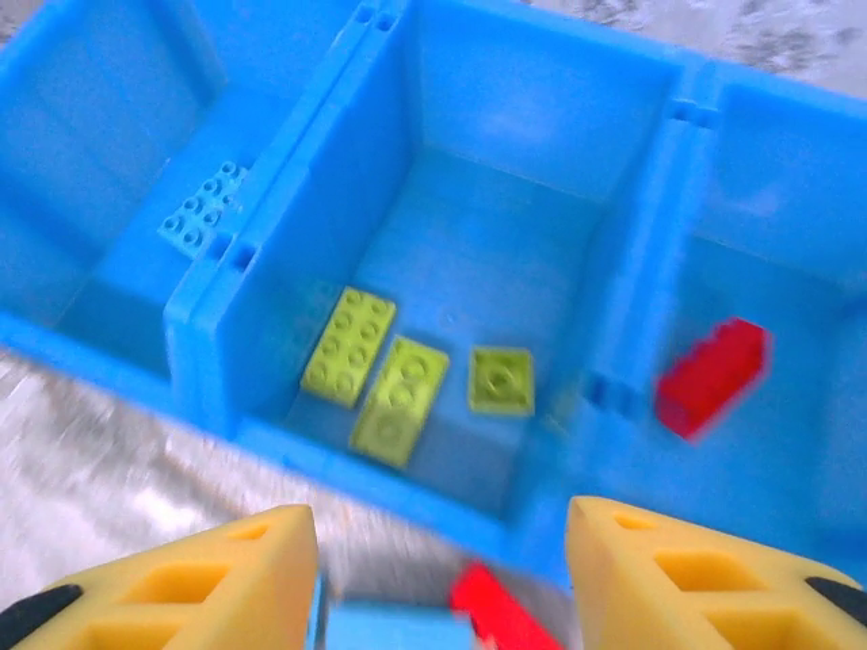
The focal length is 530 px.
The distance from the camera to the red brick is 26.6cm.
For the red brick, the width is 3.5cm.
Physically, the red brick is about 7.1cm in length.
